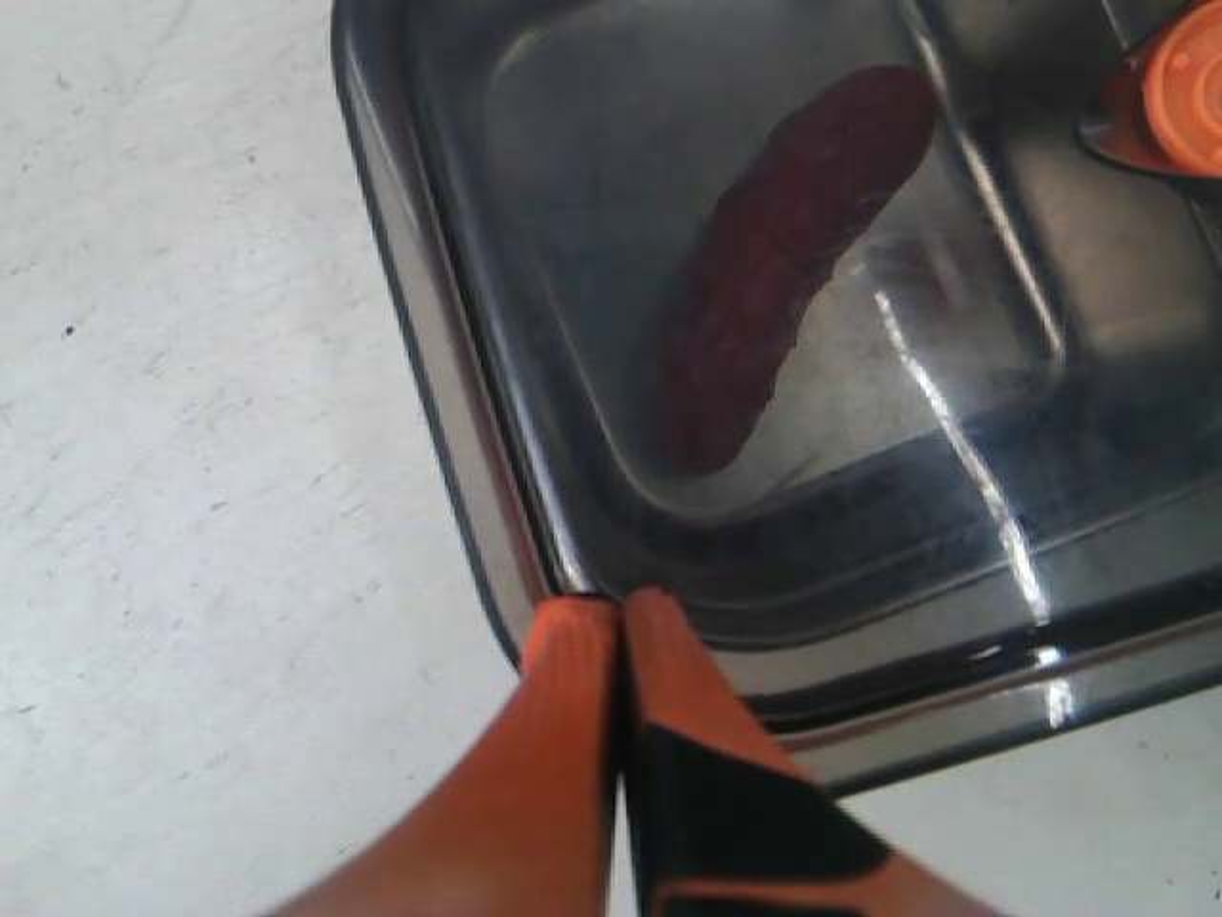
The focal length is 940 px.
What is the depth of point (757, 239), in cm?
19.4
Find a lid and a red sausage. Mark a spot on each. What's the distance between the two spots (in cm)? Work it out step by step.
Lid: at (917, 518), depth ≈ 20.4 cm
Red sausage: at (783, 268), depth ≈ 19.3 cm
Difference across the image ≈ 6.1 cm
Depth difference = 20.4 − 19.3 = 1.1 cm
Distance = √(difference across the image² + depth difference²) = √(6.1² + 1.1²) = 6.2 cm
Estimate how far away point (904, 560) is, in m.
0.203
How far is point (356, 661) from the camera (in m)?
0.203
